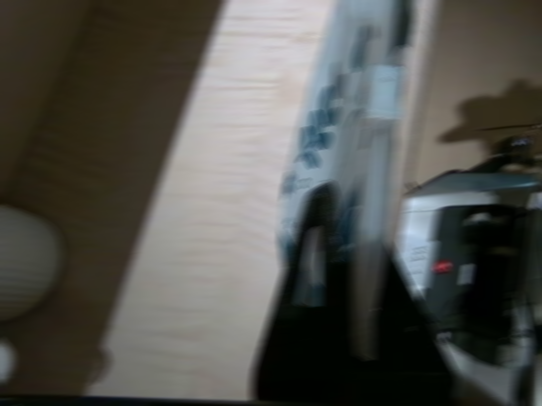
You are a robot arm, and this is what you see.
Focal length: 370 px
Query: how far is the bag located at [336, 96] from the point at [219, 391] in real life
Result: The distance separating the point at [219, 391] and the bag located at [336, 96] is roughly 240 millimeters.
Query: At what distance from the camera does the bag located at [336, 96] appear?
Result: From where the picture was taken, the bag located at [336, 96] is about 125 millimeters away.
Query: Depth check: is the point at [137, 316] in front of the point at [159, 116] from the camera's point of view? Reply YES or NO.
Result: YES.
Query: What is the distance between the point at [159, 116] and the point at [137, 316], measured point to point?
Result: The distance from the point at [159, 116] to the point at [137, 316] is 183 millimeters.
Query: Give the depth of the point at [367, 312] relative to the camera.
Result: The distance from the camera to the point at [367, 312] is 70 millimeters.
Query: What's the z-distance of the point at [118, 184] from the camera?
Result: The camera depth at the point at [118, 184] is 346 millimeters.
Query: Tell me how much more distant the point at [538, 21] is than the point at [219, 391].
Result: Along the viewing axis, the point at [538, 21] lies beyond the point at [219, 391] by 855 millimeters.
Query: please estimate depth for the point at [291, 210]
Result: The image puts the point at [291, 210] at a depth of 157 millimeters.
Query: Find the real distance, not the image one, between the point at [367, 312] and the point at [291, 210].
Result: The distance separating the point at [367, 312] and the point at [291, 210] is roughly 90 millimeters.
